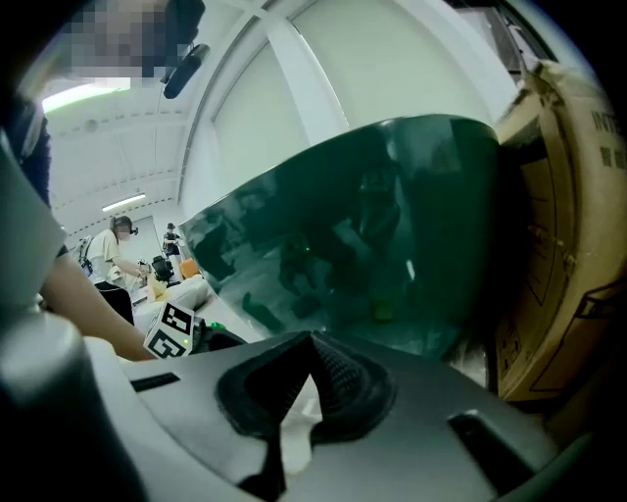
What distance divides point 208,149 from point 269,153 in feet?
3.685

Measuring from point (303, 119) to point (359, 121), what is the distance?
32.4 centimetres

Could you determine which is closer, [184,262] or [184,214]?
[184,262]

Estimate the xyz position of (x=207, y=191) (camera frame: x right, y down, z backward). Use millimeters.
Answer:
(-1546, -886, -1696)

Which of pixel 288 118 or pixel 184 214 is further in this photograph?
pixel 184 214

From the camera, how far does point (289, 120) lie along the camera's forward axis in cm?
83.3

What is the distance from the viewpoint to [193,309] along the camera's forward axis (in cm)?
105.4

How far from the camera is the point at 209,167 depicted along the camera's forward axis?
1.449 m

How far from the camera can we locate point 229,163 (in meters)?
1.386

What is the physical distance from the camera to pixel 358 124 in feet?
2.153

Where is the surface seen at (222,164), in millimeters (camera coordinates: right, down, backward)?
(-1164, -1117, -1468)

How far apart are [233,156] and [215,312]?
1553mm

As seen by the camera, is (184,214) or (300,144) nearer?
(300,144)

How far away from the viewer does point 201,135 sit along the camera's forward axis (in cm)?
136.6

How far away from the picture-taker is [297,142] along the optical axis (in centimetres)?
87.8

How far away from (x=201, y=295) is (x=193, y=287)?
0.113 meters

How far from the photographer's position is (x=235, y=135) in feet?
3.874

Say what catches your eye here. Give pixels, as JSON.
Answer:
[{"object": "tub wall", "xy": [372, 226]}]
